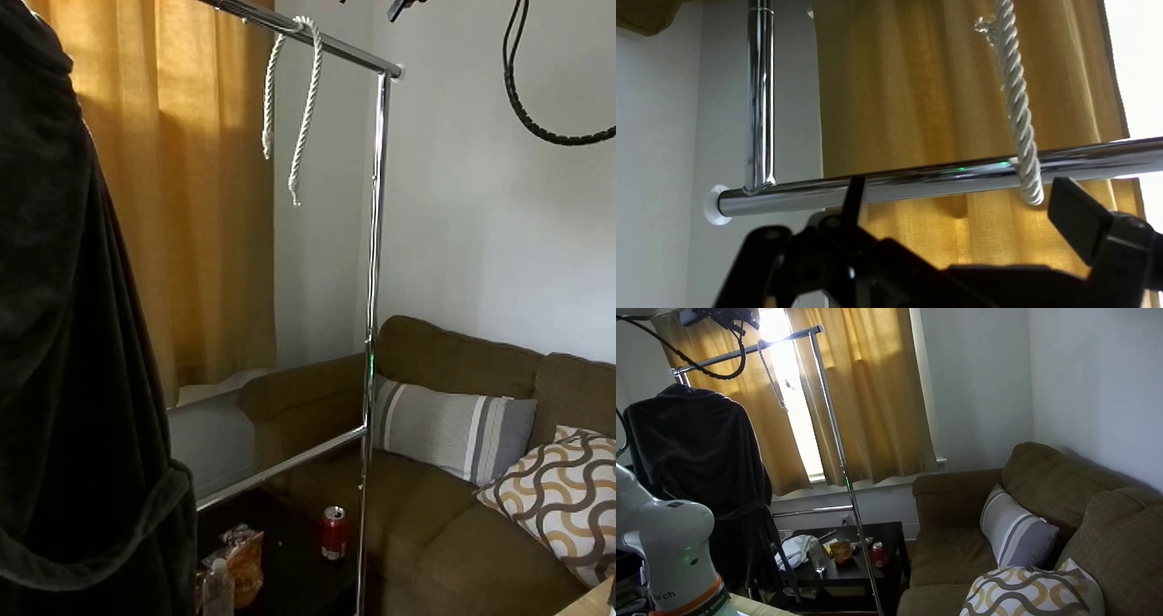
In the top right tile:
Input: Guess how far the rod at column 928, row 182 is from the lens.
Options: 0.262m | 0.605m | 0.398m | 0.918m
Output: 0.262m
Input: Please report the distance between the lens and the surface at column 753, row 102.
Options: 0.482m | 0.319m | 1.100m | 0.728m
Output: 0.319m
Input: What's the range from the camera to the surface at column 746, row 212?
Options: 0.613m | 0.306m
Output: 0.306m
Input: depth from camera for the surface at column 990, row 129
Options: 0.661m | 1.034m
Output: 1.034m
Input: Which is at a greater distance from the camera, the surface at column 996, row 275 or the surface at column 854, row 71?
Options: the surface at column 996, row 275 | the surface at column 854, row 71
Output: the surface at column 854, row 71
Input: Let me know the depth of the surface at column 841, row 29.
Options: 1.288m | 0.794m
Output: 1.288m
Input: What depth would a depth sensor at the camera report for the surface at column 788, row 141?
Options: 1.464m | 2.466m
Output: 1.464m
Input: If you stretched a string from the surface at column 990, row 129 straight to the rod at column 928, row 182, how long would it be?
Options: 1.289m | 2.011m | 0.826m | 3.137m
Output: 0.826m
